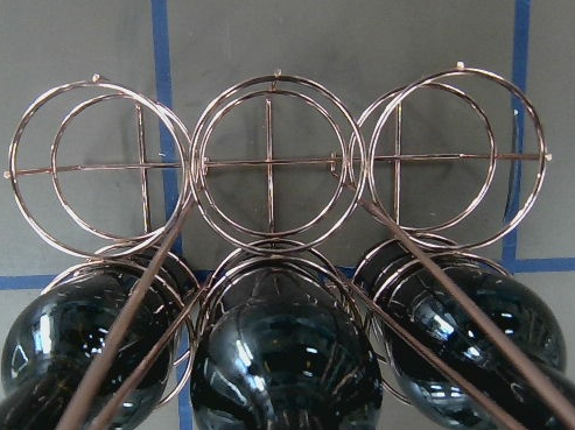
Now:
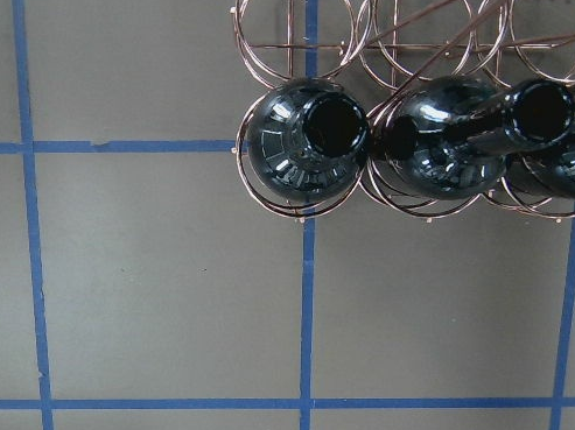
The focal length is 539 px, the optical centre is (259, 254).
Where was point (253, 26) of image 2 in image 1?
[97, 143]
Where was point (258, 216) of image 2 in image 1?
hidden
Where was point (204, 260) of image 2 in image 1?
hidden
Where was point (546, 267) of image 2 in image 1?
hidden
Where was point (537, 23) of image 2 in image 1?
[442, 129]
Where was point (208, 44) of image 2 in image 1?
[43, 166]
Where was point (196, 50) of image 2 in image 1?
[30, 173]
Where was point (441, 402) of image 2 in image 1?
out of view
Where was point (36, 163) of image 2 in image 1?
out of view
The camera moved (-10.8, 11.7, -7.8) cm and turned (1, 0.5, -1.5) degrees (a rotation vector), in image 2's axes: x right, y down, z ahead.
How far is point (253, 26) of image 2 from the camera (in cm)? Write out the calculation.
In image 1: (97, 143)
Lens distortion: small
Corrected for the turn = (97, 143) rotated by (-1, -0.5, 1.5) degrees = (95, 148)
Disparity in x = 95 − 253 = -158 px
Pixels from centre = 95 − 259 = -164 px
Depth = (focal length × move right − pixels from centre × move ahead) ÷ disparity = (539 × (-10.8) − (-164) × (-7.8)) ÷ (-158) = (-5821.2 − 1279.2) ÷ (-158) = -7100.4 ÷ (-158) = 44.9 cm
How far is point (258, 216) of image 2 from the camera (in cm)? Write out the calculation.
In image 1: hidden, so can't triangulate
Depth by eye ≈ 47.7 cm
